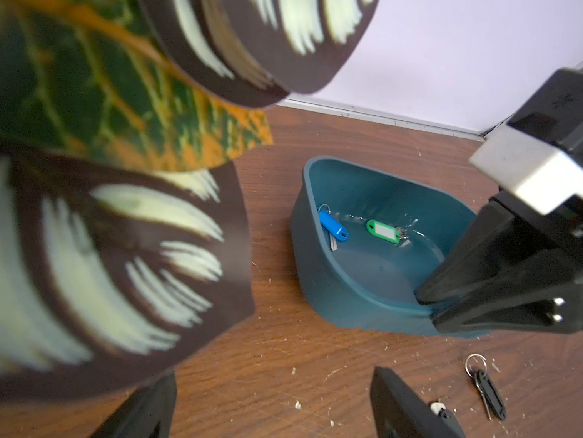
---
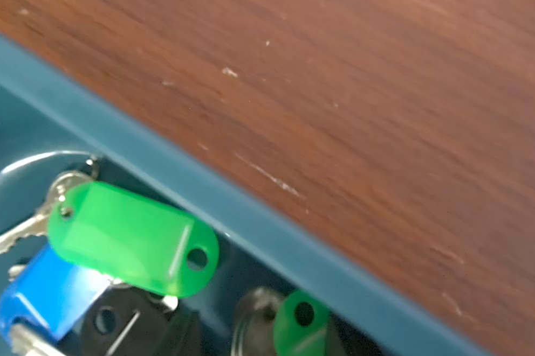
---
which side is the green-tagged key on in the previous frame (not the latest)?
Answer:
Right
